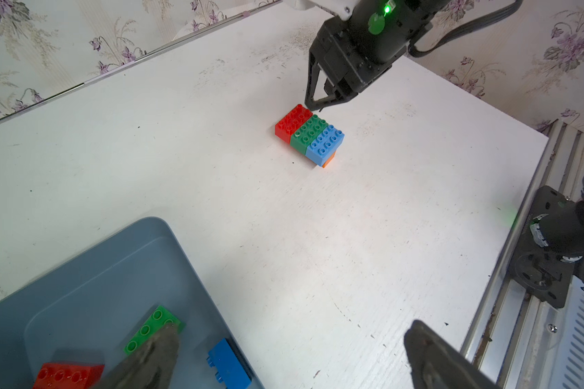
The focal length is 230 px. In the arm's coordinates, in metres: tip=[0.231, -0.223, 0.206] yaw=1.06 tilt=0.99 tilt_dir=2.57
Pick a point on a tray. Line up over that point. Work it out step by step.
Tray: pixel (76, 284)
Spot straight below the gripper: (279, 339)
Gap right in the image ≈ -0.243 m
Gap up in the image ≈ 0.053 m
Image right, in the arm's axes = (cos(yaw), sin(yaw)) = (cos(1.06), sin(1.06)) = (0.489, 0.872)
Image up, in the arm's axes = (-sin(yaw), cos(yaw)) = (-0.872, 0.489)
Move = gap right · image right + gap up · image up = -0.243 · (0.489, 0.872) + 0.053 · (-0.872, 0.489) = (-0.165, -0.186) m
Goal = tip + move = (0.231, -0.223) + (-0.165, -0.186) = (0.066, -0.409) m
Length of the move = √((-0.165)² + (-0.186)²) = 0.249 m
Lined up already (within 0.02 m)? 0.249 ≥ 0.02, so no
